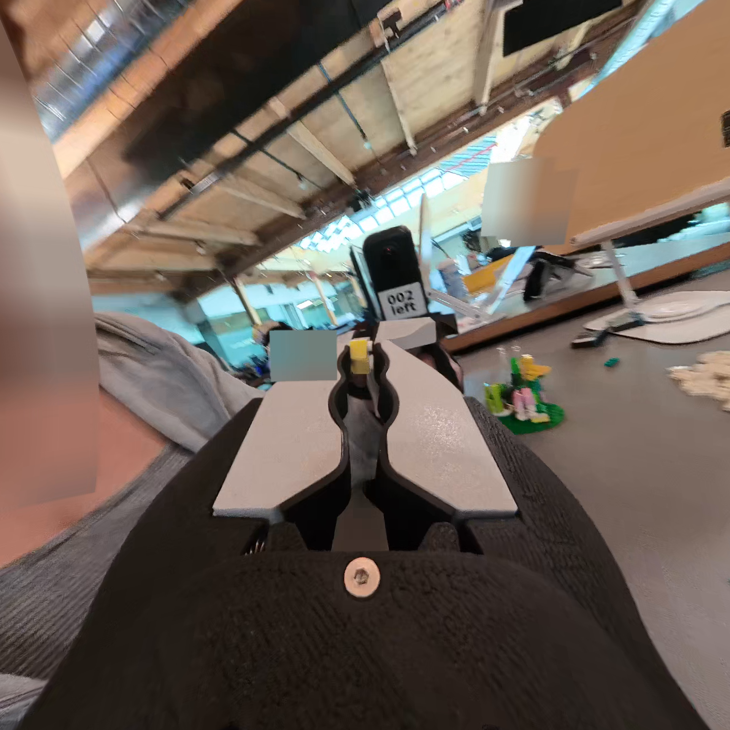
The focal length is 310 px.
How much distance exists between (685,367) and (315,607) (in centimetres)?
46.3

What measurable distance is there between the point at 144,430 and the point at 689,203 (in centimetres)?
67.9

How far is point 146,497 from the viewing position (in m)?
0.251

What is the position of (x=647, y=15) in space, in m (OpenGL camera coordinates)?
(3.290, 4.069, -3.565)

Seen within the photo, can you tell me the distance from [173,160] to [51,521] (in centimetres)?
297.5

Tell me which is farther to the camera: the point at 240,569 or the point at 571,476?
the point at 571,476

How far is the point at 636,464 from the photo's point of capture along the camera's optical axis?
0.247 m

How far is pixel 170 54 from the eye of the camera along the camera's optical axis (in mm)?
1873

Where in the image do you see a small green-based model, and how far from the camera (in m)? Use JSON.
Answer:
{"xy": [525, 395], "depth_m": 0.345}

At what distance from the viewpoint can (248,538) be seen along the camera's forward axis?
0.059 meters

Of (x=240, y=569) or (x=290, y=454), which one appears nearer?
(x=240, y=569)

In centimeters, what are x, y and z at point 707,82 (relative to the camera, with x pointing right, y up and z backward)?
(41.4, 34.1, -37.0)

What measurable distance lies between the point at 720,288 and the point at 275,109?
156.23 inches

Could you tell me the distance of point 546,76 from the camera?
193.09 inches

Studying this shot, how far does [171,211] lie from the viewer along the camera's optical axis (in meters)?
3.776

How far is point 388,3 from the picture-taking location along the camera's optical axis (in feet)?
5.594

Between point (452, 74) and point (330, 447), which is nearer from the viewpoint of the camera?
point (330, 447)

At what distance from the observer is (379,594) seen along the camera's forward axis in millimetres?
48
